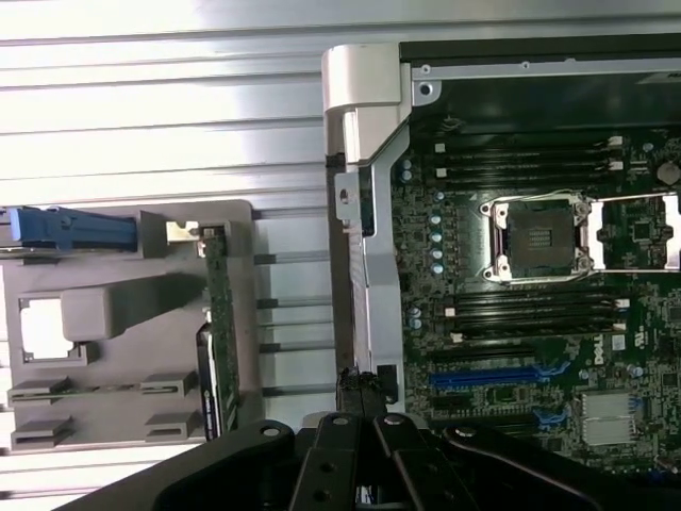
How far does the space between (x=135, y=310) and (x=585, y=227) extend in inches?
13.98

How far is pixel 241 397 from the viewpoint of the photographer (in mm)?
354

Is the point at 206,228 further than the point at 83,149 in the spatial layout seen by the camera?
No

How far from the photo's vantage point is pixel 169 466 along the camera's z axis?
0.277ft

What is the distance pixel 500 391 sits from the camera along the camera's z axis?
364 millimetres

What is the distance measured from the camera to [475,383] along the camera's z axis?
0.36 metres

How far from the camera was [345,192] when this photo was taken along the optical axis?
220 millimetres

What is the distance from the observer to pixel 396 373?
0.686 feet

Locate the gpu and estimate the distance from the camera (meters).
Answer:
[220,319], 0.308 meters

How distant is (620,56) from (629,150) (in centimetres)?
18.6

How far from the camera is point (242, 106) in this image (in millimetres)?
369

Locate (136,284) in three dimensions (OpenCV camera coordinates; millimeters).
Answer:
(-134, 16, 276)

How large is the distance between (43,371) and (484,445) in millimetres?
400

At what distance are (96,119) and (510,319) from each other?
403 mm

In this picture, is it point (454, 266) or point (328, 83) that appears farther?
point (454, 266)

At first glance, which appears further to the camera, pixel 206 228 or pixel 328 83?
pixel 206 228

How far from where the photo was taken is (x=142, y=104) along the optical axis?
1.205 ft

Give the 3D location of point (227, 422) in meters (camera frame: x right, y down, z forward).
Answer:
(-0.083, 0.119, 0.308)
